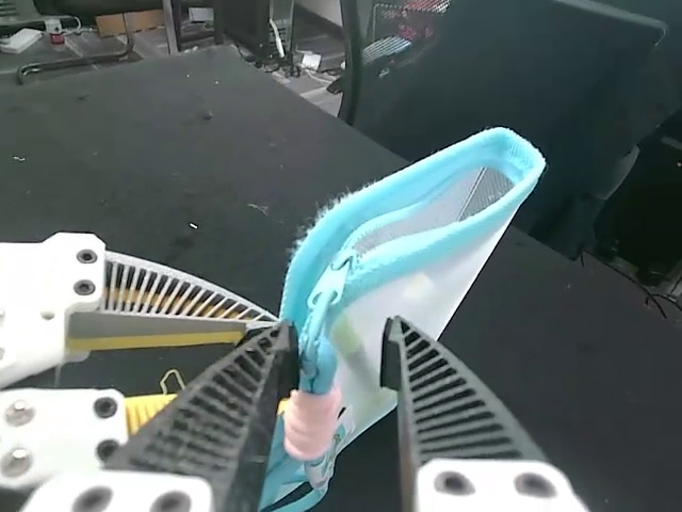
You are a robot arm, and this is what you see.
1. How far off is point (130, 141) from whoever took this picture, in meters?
It's 0.490 m away.
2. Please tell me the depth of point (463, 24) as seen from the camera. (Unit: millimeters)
Approximately 650 mm.
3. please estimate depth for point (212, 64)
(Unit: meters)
That's 0.618 m.
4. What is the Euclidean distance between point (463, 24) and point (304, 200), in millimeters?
I'd say 375 mm.
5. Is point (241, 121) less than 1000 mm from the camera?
yes
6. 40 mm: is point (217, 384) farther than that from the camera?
yes
